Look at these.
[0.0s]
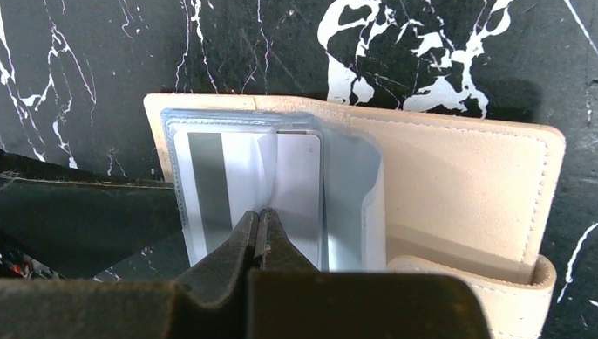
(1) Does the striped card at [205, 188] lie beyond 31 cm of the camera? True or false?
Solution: false
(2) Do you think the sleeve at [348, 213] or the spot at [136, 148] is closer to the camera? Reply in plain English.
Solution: Looks like the sleeve at [348, 213].
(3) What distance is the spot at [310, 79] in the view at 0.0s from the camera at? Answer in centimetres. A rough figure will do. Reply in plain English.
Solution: About 14 cm from the camera.
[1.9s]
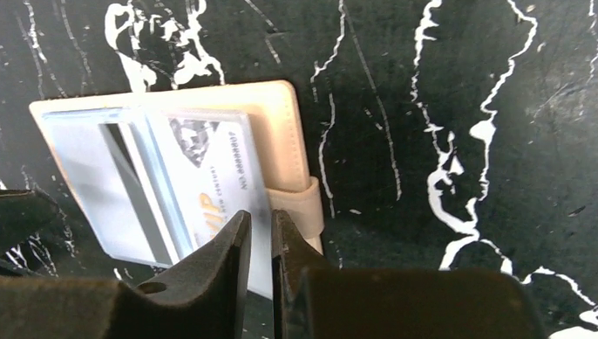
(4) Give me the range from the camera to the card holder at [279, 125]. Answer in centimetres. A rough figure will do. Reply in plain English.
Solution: It's 14 cm away.
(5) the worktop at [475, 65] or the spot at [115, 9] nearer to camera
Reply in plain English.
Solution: It looks like the worktop at [475, 65] is nearer.
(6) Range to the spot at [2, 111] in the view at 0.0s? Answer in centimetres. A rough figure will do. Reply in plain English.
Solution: Around 24 cm.
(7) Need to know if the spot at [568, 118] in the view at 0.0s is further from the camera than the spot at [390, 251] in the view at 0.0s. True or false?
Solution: false
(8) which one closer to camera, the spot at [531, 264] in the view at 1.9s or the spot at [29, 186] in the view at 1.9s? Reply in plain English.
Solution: The nearer one is the spot at [531, 264] in the view at 1.9s.
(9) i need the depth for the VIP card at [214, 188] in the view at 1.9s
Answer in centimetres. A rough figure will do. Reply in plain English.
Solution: The camera is 17 cm from the VIP card at [214, 188] in the view at 1.9s.
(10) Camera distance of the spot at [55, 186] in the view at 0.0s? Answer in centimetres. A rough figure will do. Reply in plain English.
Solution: Roughly 14 cm from the viewpoint.
